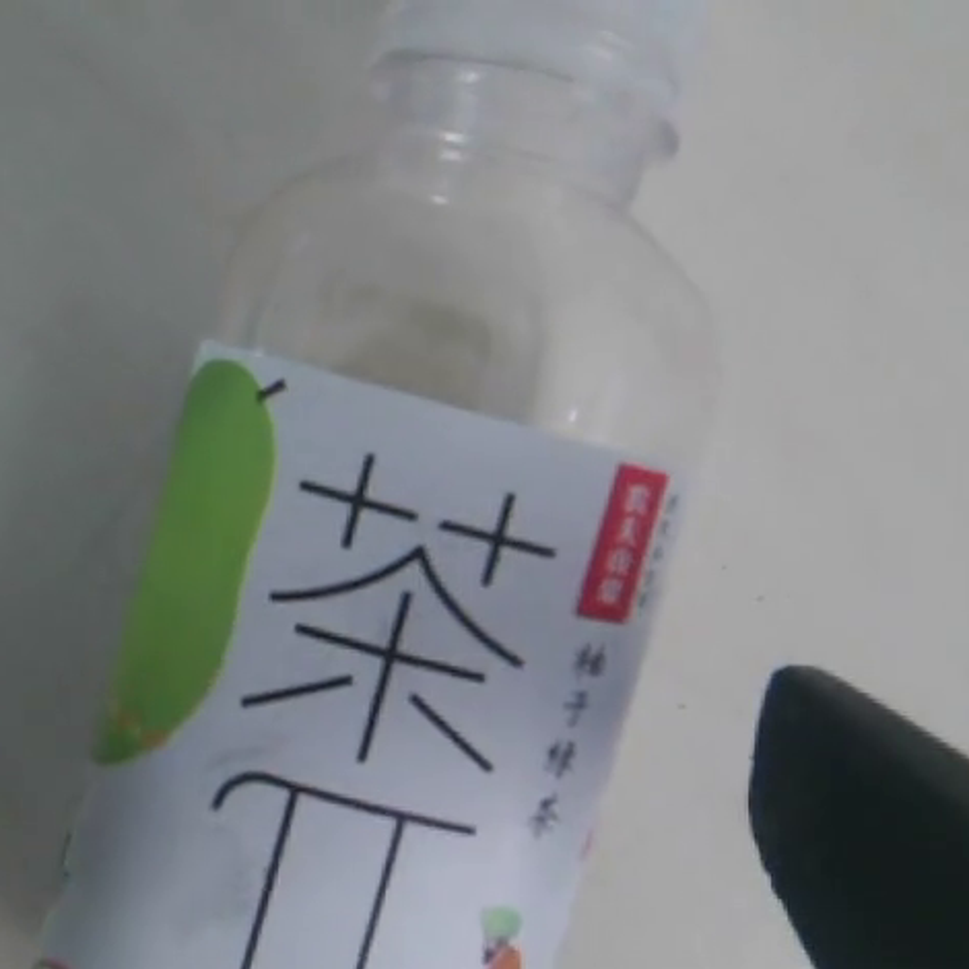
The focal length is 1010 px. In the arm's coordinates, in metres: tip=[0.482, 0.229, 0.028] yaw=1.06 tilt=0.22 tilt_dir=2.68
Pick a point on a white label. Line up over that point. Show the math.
White label: pixel (374, 823)
Where the gripper would land: (345, 726)
Offset right in the picture ≈ 0.003 m
Offset up in the picture ≈ -0.005 m
Picture right, in the arm's axes = (cos(yaw), sin(yaw)) = (cos(1.06), sin(1.06)) = (0.489, 0.872)
Picture up, in the arm's axes = (-sin(yaw), cos(yaw)) = (-0.872, 0.489)
Move = offset right · picture right + offset up · picture up = 0.003 · (0.489, 0.872) + (-0.005) · (-0.872, 0.489) = (0.006, 0.000) m
Target = tip + move = (0.482, 0.229) + (0.006, 0.000) = (0.488, 0.229) m
Distance to move = √(0.006² + 0.000²) = 0.006 m
Lined up already (within 0.02 m)? 0.006 < 0.02, so yes
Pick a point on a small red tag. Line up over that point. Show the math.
Small red tag: pixel (636, 539)
Where the gripper would land: (345, 726)
Offset right in the picture ≈ 0.031 m
Offset up in the picture ≈ 0.025 m
Picture right, in the arm's axes = (cos(yaw), sin(yaw)) = (cos(1.06), sin(1.06)) = (0.489, 0.872)
Picture up, in the arm's axes = (-sin(yaw), cos(yaw)) = (-0.872, 0.489)
Move = offset right · picture right + offset up · picture up = 0.031 · (0.489, 0.872) + 0.025 · (-0.872, 0.489) = (-0.007, 0.039) m
Target = tip + move = (0.482, 0.229) + (-0.007, 0.039) = (0.475, 0.268) m
Distance to move = √((-0.007)² + 0.039²) = 0.040 m
Lined up already (within 0.02 m)? 0.040 ≥ 0.02, so no
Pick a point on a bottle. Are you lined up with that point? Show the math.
Bottle: pixel (464, 351)
Where the gripper would land: (345, 726)
Offset right in the picture ≈ 0.013 m
Offset up in the picture ≈ 0.045 m
Picture right, in the arm's axes = (cos(yaw), sin(yaw)) = (cos(1.06), sin(1.06)) = (0.489, 0.872)
Picture up, in the arm's axes = (-sin(yaw), cos(yaw)) = (-0.872, 0.489)
Move = offset right · picture right + offset up · picture up = 0.013 · (0.489, 0.872) + 0.045 · (-0.872, 0.489) = (-0.033, 0.033) m
Target = tip + move = (0.482, 0.229) + (-0.033, 0.033) = (0.449, 0.262) m
Distance to move = √((-0.033)² + 0.033²) = 0.047 m
Lined up (within 0.02 m)? 0.047 ≥ 0.02, so no
